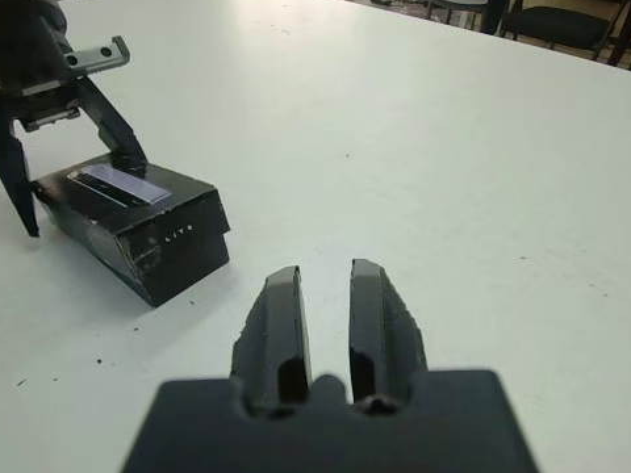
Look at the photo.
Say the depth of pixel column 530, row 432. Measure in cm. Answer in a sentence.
Seen from the camera, pixel column 530, row 432 lies at a depth of 14.5 centimetres.
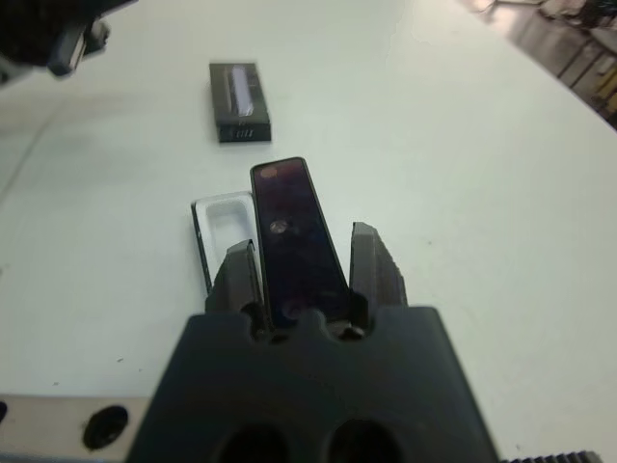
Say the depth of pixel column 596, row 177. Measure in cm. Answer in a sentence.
Seen from the camera, pixel column 596, row 177 lies at a depth of 33.8 centimetres.
